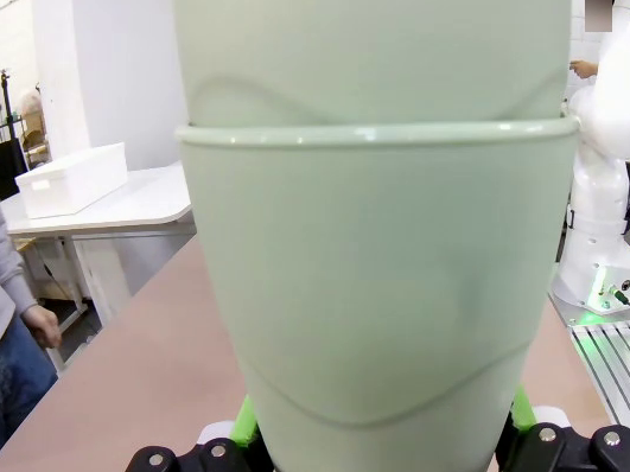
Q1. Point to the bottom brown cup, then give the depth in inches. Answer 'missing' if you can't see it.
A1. missing

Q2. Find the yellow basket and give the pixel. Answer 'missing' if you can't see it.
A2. missing

Q3. Judging from the image, how far is the point at x=616, y=287 from the point at x=158, y=289?
A3. about 31.1 inches

